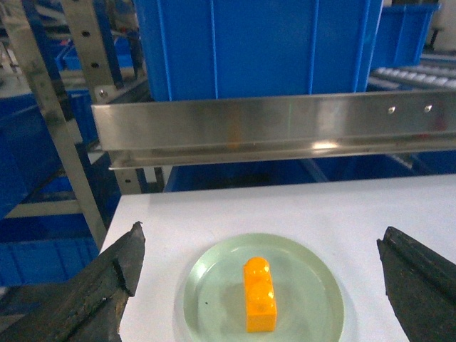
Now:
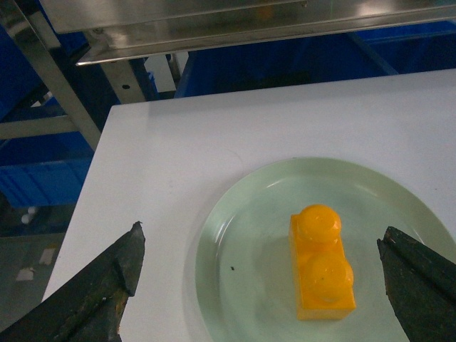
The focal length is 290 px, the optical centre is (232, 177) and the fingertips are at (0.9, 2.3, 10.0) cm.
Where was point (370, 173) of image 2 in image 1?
[292, 243]
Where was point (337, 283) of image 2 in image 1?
[266, 297]
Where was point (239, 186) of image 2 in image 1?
[212, 250]
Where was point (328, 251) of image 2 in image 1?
[262, 280]
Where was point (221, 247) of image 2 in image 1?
[199, 290]
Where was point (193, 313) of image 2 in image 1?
[179, 331]
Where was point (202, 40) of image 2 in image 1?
[190, 158]
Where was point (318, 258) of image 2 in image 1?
[256, 284]
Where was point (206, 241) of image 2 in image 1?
[190, 285]
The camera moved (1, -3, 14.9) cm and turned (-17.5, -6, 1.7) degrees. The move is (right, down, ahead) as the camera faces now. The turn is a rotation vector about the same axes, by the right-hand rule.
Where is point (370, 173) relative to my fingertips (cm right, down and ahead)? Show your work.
Match in image 1: (292, 243)
Lens distortion: small
Without the rotation = (292, 243) rotated by (17.5, 6, -1.7) degrees = (324, 151)
Disparity in x = 324 - 370 = -46 px
Pixels from centre = 324 - 232 = 92 px
Depth = (focal length * move right - pixels from centre * move ahead) / disparity = (290 * 1 - 92 * 14.9) / (-46) = (290 - 1370.8) / (-46) = -1080.8 / (-46) = 23.5 cm
Right of the camera = (x - centre x) * depth / focal length = (370 - 232) * 23.5 / 290 = 11.2 cm
Down from the camera = (y - centre y) * depth / focal length = (173 - 177) * 23.5 / 290 = -0.3 cm
From the fingertips = (right, down, depth) - fingertips = (11.2, -0.3, 23.5) - (0.9, 2.3, 10.0) = (10.3, -2.6, 13.5) cm
Would closing now pinch that exact spot? no
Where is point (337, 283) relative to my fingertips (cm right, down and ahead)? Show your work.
Match in image 1: (266, 297)
Lens distortion: small
Without the rotation = (266, 297) rotated by (17.5, 6, -1.7) degrees = (296, 202)
Disparity in y = 202 - 283 = -81 px
Pixels from centre = 202 - 177 = 25 px
Depth = (focal length * move down - pixels from centre * move ahead) / disparity = (290 * (-3) - 25 * 14.9) / (-81) = (-870 - 372.5) / (-81) = -1242.5 / (-81) = 15.3 cm
Right of the camera = (x - centre x) * depth / focal length = (337 - 232) * 15.3 / 290 = 5.5 cm
Down from the camera = (y - centre y) * depth / focal length = (283 - 177) * 15.3 / 290 = 5.6 cm
From the fingertips = (right, down, depth) - fingertips = (5.5, 5.6, 15.3) - (0.9, 2.3, 10.0) = (4.6, 3.3, 5.3) cm
Would closing now pinch that exact spot? no
